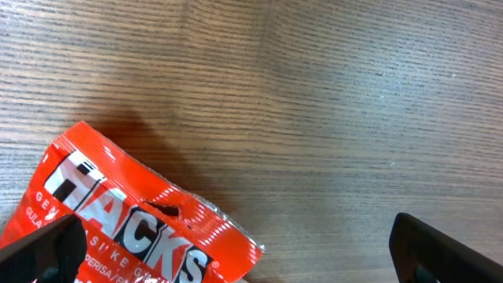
1. How far ahead, along the approach direction, is the red snack packet from the gripper fingers?
(A) 30 millimetres
(B) 64 millimetres
(A) 30 millimetres
2. Which way is the red snack packet from the fingertips, left or right, and how far?
(A) 31 millimetres to the right
(B) 31 millimetres to the left
(B) 31 millimetres to the left
3. For alignment with the red snack packet, how much vertical motion in the tool frame does the gripper need?
(A) 40 millimetres up
(B) 40 millimetres down
(B) 40 millimetres down
